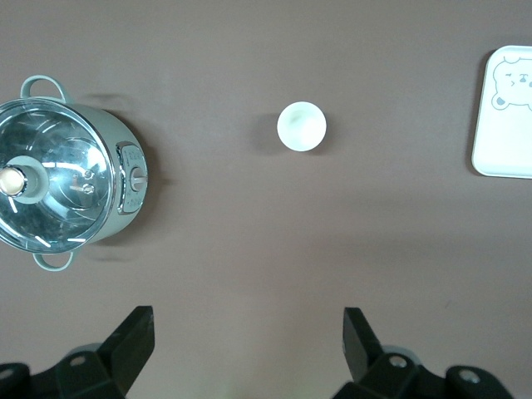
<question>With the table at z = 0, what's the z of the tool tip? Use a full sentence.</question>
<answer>To bring its tips level with the table, the hand must descend 17.9 inches.</answer>
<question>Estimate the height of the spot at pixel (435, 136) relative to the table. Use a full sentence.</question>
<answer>Relative to the table, the height of the spot at pixel (435, 136) is 0.0 inches.</answer>
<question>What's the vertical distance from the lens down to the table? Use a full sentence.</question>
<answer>The camera is 23.9 inches above the table.</answer>
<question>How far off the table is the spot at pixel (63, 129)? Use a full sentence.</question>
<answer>Relative to the table, the height of the spot at pixel (63, 129) is 3.9 inches.</answer>
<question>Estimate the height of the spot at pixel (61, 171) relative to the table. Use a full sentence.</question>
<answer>Relative to the table, the height of the spot at pixel (61, 171) is 3.1 inches.</answer>
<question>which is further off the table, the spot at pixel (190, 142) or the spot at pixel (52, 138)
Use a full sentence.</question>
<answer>Of the spot at pixel (190, 142) and the spot at pixel (52, 138), the spot at pixel (52, 138) is higher.</answer>
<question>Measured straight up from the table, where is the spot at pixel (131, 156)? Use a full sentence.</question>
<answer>The spot at pixel (131, 156) is 3.3 inches above the table.</answer>
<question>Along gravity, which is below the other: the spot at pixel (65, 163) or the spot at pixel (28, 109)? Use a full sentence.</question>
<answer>The one that's lower is the spot at pixel (65, 163).</answer>
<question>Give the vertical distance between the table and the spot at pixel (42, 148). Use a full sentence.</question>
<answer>Measured up from the table, the spot at pixel (42, 148) is at 3.5 inches.</answer>
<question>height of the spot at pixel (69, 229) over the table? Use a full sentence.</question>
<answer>Measured up from the table, the spot at pixel (69, 229) is at 3.9 inches.</answer>
